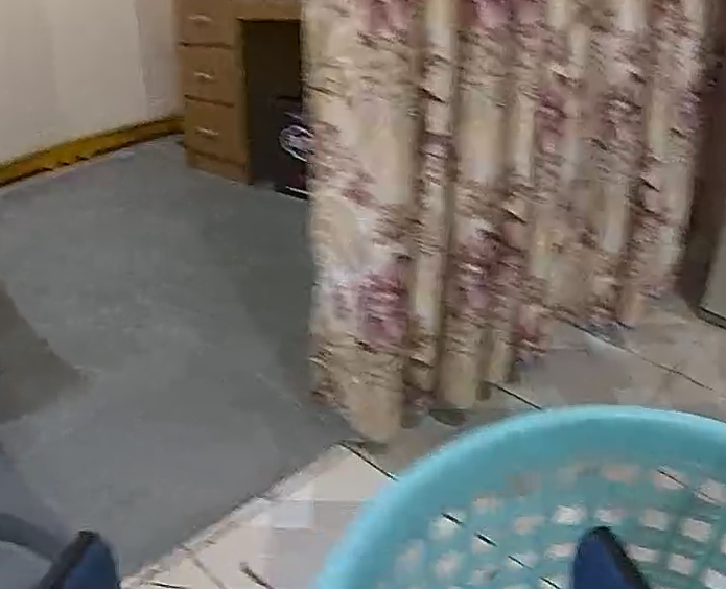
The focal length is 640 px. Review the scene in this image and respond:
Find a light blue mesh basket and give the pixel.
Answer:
(415, 540)

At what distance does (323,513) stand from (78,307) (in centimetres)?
85.9

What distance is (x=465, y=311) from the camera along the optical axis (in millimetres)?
926

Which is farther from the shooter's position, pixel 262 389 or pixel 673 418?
pixel 262 389

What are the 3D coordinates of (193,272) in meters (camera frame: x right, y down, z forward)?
(-0.416, -0.060, 1.558)

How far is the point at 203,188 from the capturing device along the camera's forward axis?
6.957 feet

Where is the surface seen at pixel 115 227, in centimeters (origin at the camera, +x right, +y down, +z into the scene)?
(-74.1, -21.5, 184.3)

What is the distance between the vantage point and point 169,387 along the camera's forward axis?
113.9cm

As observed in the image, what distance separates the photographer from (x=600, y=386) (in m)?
1.139

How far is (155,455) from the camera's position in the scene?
0.979m

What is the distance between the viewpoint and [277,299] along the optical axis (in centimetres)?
143.7

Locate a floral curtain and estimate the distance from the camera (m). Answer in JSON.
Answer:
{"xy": [498, 122], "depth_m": 0.817}

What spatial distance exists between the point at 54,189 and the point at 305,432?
1677 mm

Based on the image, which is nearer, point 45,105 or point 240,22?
point 240,22

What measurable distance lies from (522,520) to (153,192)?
2.036 m

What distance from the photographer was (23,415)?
1.056 m

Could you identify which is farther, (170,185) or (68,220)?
(170,185)

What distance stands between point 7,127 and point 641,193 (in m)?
2.277

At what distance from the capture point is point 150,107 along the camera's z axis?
266.7 centimetres
